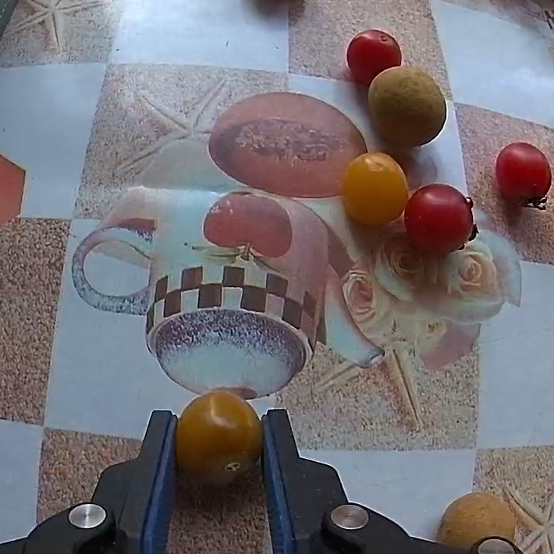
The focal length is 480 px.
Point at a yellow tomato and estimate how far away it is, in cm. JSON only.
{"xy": [217, 436], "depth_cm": 11.0}
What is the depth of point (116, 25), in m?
0.16
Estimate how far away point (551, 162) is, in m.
0.16
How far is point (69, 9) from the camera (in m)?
0.17
